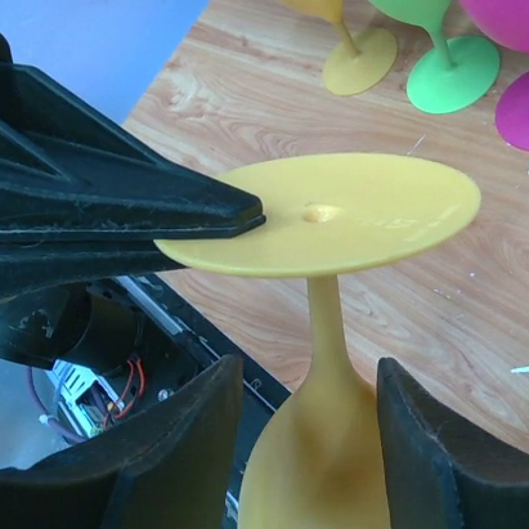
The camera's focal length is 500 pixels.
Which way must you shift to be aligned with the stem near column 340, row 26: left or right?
Hmm, right.

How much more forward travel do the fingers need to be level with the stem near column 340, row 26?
14.2 inches more.

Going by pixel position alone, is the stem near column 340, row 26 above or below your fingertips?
In the 2D image, the stem near column 340, row 26 is above the fingertips.

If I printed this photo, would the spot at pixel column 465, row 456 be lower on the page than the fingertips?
Yes.

